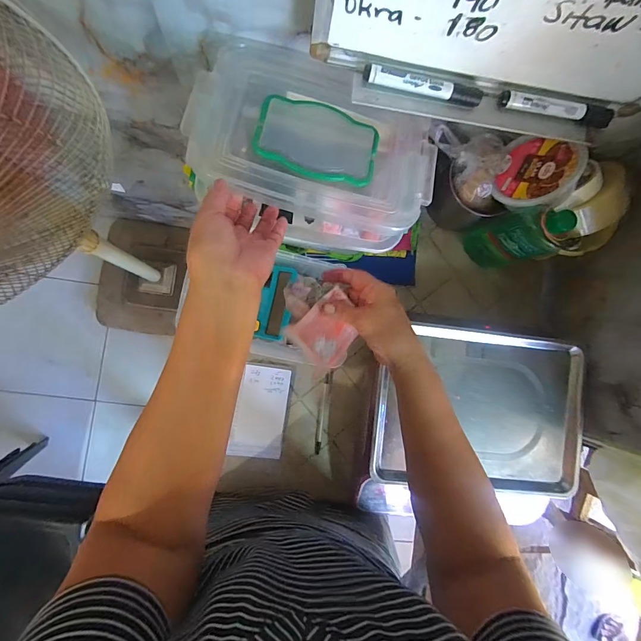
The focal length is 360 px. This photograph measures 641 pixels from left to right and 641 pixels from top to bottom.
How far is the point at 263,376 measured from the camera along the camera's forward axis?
594mm

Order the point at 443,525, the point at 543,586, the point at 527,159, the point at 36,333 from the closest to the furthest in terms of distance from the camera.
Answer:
the point at 443,525, the point at 527,159, the point at 36,333, the point at 543,586

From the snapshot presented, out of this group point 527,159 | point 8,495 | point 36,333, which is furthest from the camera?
point 36,333

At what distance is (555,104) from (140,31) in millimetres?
499

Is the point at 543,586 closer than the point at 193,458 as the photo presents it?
No

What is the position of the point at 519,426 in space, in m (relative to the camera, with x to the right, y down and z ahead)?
(0.303, 0.161, 0.544)

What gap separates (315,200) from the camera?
19.05 inches

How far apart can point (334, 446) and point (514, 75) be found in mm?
574

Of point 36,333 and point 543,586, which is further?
point 543,586

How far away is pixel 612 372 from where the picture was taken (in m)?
0.52

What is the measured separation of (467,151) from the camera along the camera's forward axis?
53.3cm

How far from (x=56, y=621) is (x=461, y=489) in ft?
1.08

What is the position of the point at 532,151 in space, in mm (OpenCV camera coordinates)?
(303, -241, 512)

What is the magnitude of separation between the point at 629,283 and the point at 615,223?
101mm

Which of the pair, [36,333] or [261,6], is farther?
[36,333]

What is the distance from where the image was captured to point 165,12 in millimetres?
400

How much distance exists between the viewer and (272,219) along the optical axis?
415 mm

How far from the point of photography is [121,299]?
3.951 feet

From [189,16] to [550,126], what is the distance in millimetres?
443

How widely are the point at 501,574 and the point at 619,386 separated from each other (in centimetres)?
34.3

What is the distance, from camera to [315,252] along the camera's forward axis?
0.62 m

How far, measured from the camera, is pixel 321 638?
23.3 centimetres

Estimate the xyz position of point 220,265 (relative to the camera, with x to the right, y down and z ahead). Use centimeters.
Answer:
(-8.4, -4.6, 29.9)
